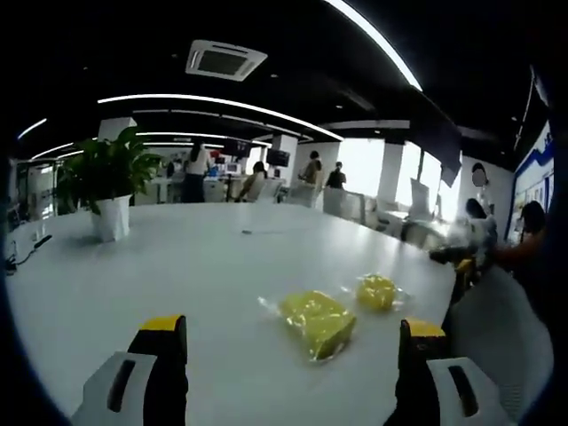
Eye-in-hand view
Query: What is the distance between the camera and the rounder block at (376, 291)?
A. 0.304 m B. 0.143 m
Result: A.
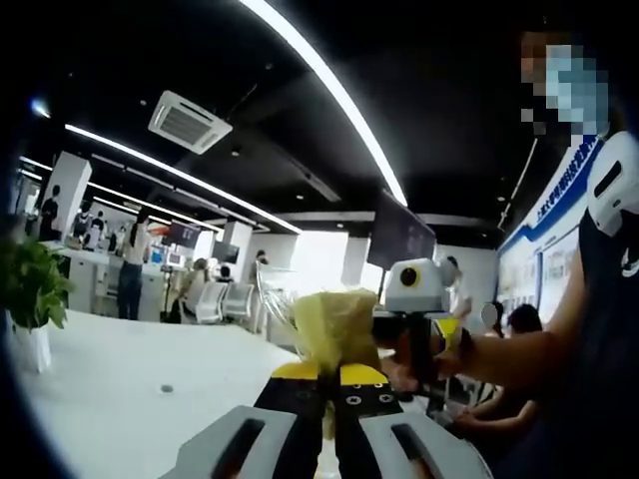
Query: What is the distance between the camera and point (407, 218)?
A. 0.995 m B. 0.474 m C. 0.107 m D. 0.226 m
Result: A.
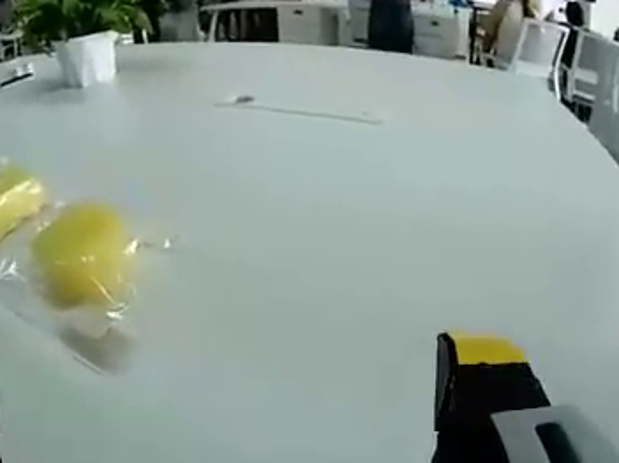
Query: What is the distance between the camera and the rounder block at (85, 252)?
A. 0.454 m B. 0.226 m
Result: B.
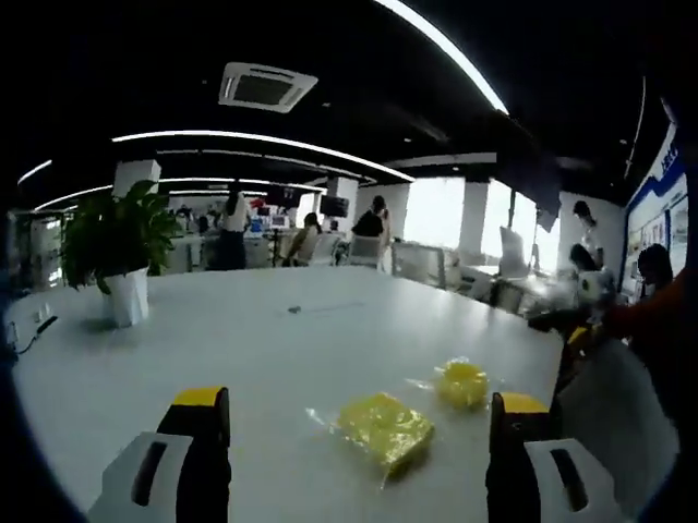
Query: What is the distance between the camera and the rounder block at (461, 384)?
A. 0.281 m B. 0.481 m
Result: A.
